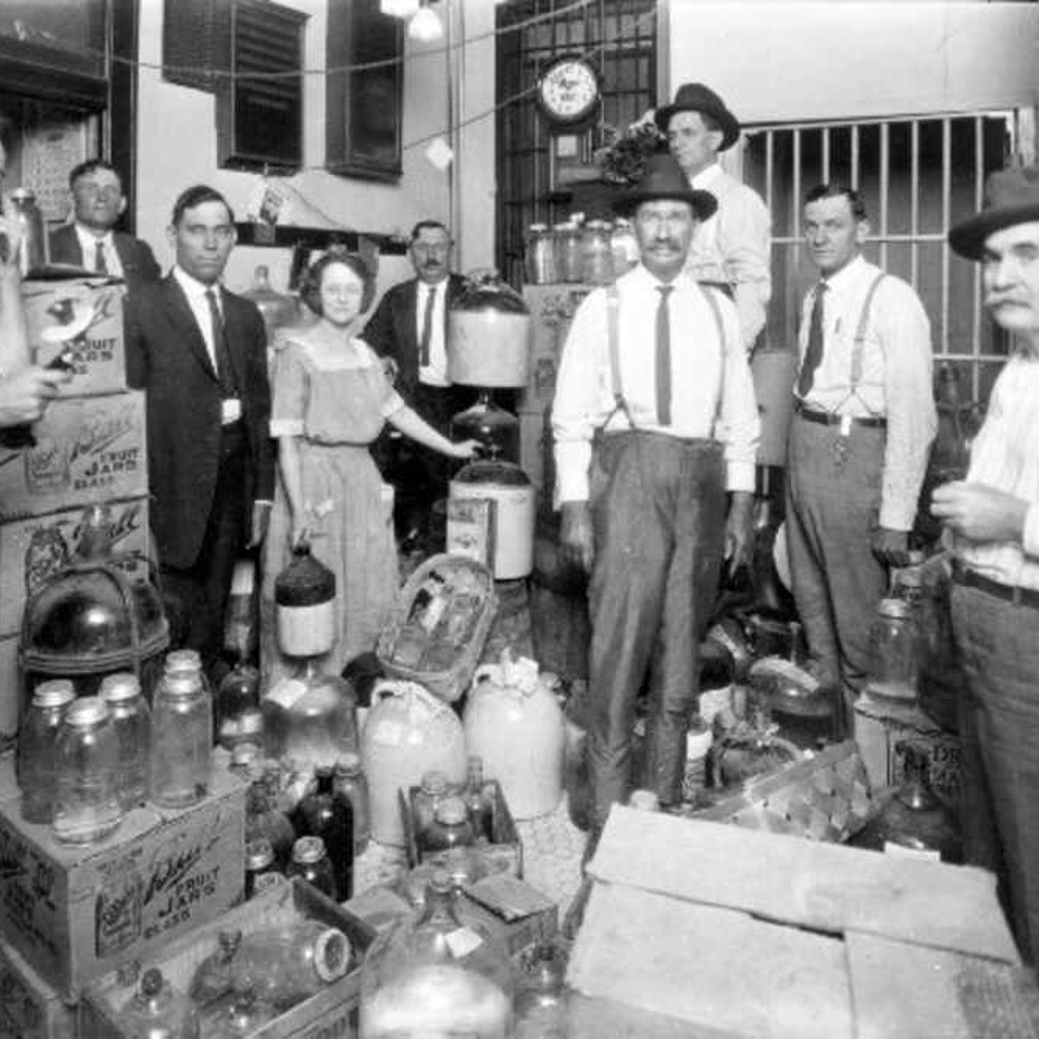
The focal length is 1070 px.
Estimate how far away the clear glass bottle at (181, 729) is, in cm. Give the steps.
Edges: (182, 650), (181, 807)
True size ≈ 36.0 cm
Apparent size = √((182 − 181)² + (807 − 650)²) = 157 px
Depth = focal length × true size / apparent size = 1070 × 36.0 / 157 = 245.4 cm
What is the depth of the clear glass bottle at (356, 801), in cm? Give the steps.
Edges: (342, 755), (363, 849)
True size ≈ 31.1 cm
Apparent size = √((363 − 342)² + (849 − 755)²) = 96 px
Depth = focal length × true size / apparent size = 1070 × 31.1 / 96 = 346.6 cm
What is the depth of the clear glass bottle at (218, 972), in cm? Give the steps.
Edges: (224, 929), (207, 1006)
True size ≈ 16.5 cm
Apparent size = √((224 − 207)² + (1006 − 929)²) = 79 px
Depth = focal length × true size / apparent size = 1070 × 16.5 / 79 = 223.5 cm
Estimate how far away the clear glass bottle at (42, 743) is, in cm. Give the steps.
Edges: (57, 679), (28, 821)
True size ≈ 31.7 cm
Apparent size = √((57 − 28)² + (821 − 679)²) = 145 px
Depth = focal length × true size / apparent size = 1070 × 31.7 / 145 = 233.9 cm
